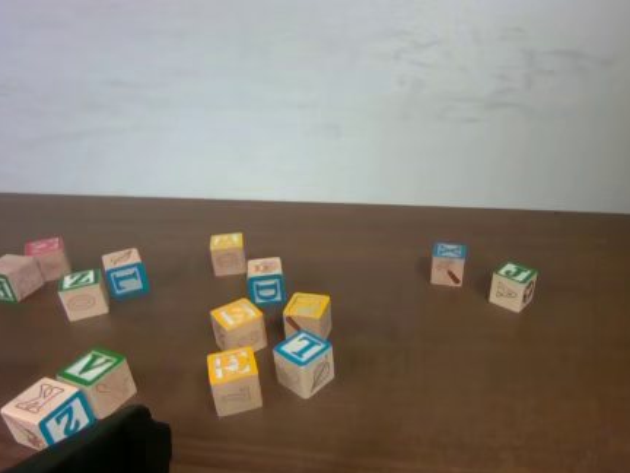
How long is the blue-faced cube @ x=123, y=264 physically? (Unit: cm) Just the number.

4.2

